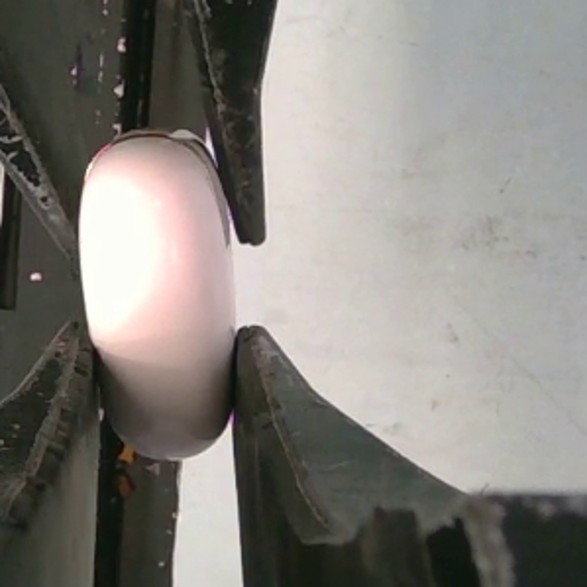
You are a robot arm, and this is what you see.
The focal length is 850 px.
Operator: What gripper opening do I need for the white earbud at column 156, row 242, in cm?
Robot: About 2.2 cm across.
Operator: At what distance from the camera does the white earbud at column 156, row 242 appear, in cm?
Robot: Approximately 12.4 cm.
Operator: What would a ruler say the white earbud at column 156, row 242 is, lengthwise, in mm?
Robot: My estimate is 51 mm.
